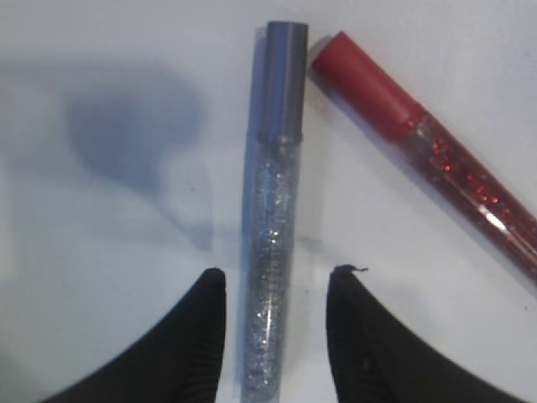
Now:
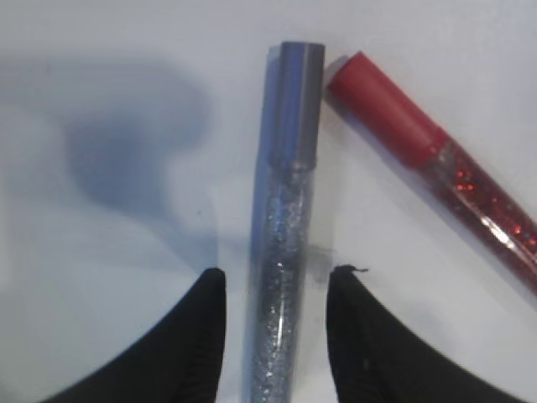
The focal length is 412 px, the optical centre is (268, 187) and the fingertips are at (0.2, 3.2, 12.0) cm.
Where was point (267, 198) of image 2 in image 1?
[256, 172]
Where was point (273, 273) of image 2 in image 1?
[263, 243]
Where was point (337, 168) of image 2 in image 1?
[322, 144]
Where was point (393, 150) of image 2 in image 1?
[374, 125]
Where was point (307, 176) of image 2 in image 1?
[294, 150]
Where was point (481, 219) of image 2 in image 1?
[458, 189]
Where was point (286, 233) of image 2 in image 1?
[275, 205]
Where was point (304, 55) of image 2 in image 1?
[288, 34]
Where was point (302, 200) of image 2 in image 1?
[289, 173]
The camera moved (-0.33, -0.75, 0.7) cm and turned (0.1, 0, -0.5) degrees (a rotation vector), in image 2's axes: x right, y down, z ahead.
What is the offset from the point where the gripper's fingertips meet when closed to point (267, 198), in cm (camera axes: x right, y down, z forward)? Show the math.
Same point in image 1: (256, 172)
Lens distortion: small
With the camera's turn undone = (256, 172) rotated by (-0.1, 0, 0.5) degrees = (256, 173)
Shift in y = 173 - 198 = -25 px
Pixels from centre = 173 - 187 = -14 px
Depth = (focal length · move down - pixels from centre · move ahead) / shift = (412 · (-0.75) - (-14) · 0.7) / (-25) = (-309 - (-9.8)) / (-25) = -299.2 / (-25) = 12.0 cm
Right of the camera = (x - centre x) · depth / focal length = (267 - 268) · 12.0 / 412 = 0.0 cm
Down from the camera = (y - centre y) · depth / focal length = (198 - 187) · 12.0 / 412 = 0.3 cm
From the fingertips = (right, down, depth) - fingertips = (0.0, 0.3, 12.0) - (0.2, 3.2, 12.0) = (-0.2, -2.9, 0.0) cm
Is that point where the fingertips would close? no
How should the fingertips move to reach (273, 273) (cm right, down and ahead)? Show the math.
Same point in image 1: (263, 243)
Lens distortion: small
With the camera's turn undone = (263, 243) rotated by (-0.1, 0, 0.5) degrees = (263, 244)
Shift in y = 244 - 273 = -29 px
Pixels from centre = 244 - 187 = 57 px
Depth = (focal length · move down - pixels from centre · move ahead) / shift = (412 · (-0.75) - 57 · 0.7) / (-29) = (-309 - 39.9) / (-29) = -348.9 / (-29) = 12.0 cm
Right of the camera = (x - centre x) · depth / focal length = (273 - 268) · 12.0 / 412 = 0.1 cm
Down from the camera = (y - centre y) · depth / focal length = (273 - 187) · 12.0 / 412 = 2.5 cm
From the fingertips = (right, down, depth) - fingertips = (0.1, 2.5, 12.0) - (0.2, 3.2, 12.0) = (-0.1, -0.7, 0.0) cm
Is that point where the fingertips would close? yes
